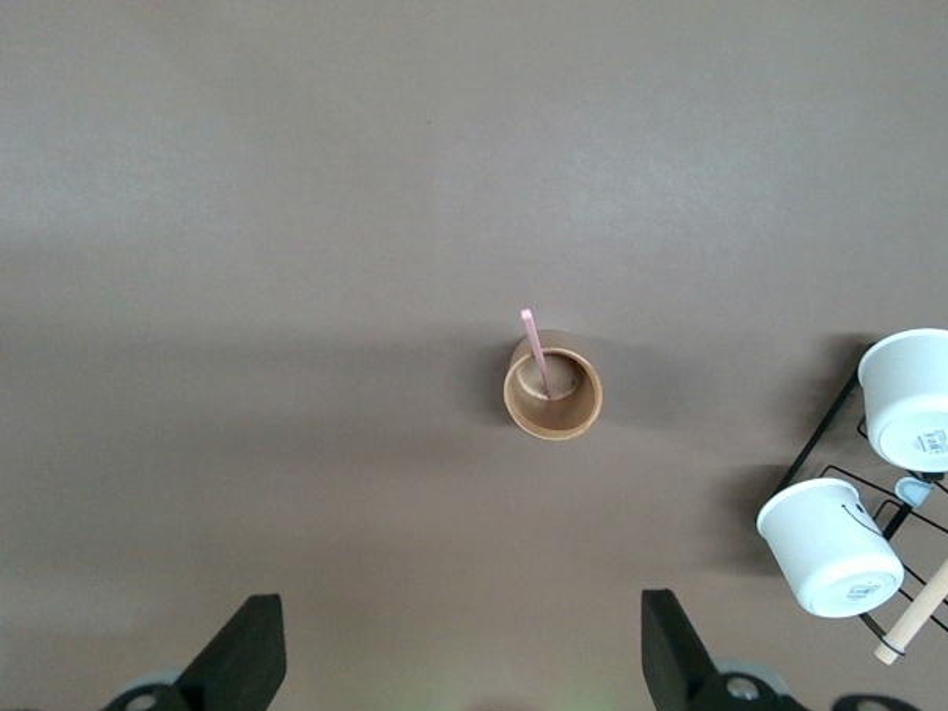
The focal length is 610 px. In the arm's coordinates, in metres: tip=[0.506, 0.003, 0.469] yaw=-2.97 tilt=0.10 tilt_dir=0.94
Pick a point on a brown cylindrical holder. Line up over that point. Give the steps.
Brown cylindrical holder: pixel (562, 416)
Where the gripper would land: (521, 365)
Offset right in the image ≈ 0.036 m
Offset up in the image ≈ -0.049 m
Image right, in the arm's axes = (cos(yaw), sin(yaw)) = (cos(-2.97), sin(-2.97)) = (-0.985, -0.171)
Image up, in the arm's axes = (-sin(yaw), cos(yaw)) = (0.171, -0.985)
Move = offset right × image right + offset up × image up = 0.036 × (-0.985, -0.171) + (-0.049) × (0.171, -0.985) = (-0.044, 0.042) m
New position = tip + move = (0.506, 0.003) + (-0.044, 0.042) = (0.462, 0.045) m
Length of the move = √((-0.044)² + 0.042²) = 0.061 m
Already lined up (within 0.02 m)? 0.061 ≥ 0.02, so no
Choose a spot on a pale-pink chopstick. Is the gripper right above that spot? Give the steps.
Pale-pink chopstick: pixel (535, 341)
Where the gripper would land: (521, 365)
Offset right in the image ≈ 0.013 m
Offset up in the image ≈ 0.022 m
Image right, in the arm's axes = (cos(yaw), sin(yaw)) = (cos(-2.97), sin(-2.97)) = (-0.985, -0.171)
Image up, in the arm's axes = (-sin(yaw), cos(yaw)) = (0.171, -0.985)
Move = offset right × image right + offset up × image up = 0.013 × (-0.985, -0.171) + 0.022 × (0.171, -0.985) = (-0.009, -0.024) m
New position = tip + move = (0.506, 0.003) + (-0.009, -0.024) = (0.497, -0.021) m
Length of the move = √((-0.009)² + (-0.024)²) = 0.026 m
Lined up (within 0.02 m)? 0.026 ≥ 0.02, so no
